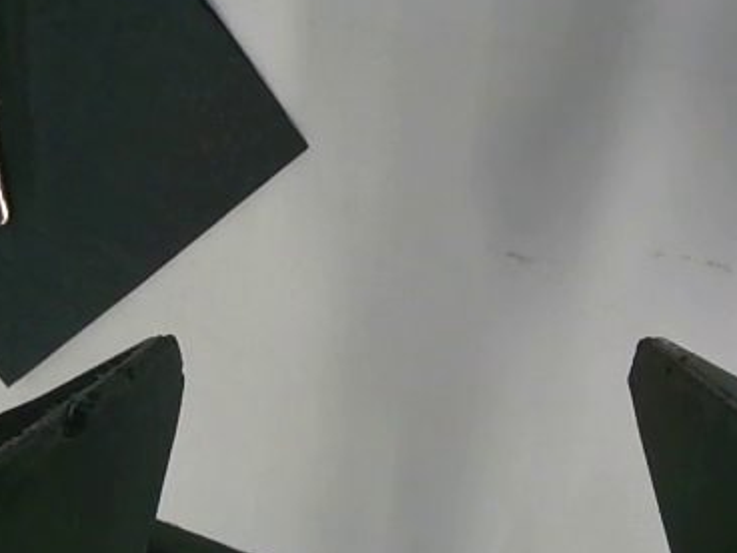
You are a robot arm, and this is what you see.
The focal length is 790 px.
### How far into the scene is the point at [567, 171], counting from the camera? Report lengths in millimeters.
About 248 mm

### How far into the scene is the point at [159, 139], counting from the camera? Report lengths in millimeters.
About 303 mm

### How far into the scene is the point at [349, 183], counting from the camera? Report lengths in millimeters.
About 279 mm

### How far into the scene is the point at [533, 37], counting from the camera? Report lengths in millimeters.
About 239 mm

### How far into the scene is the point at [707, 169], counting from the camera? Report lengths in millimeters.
About 231 mm

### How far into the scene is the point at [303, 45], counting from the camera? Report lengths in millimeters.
About 270 mm

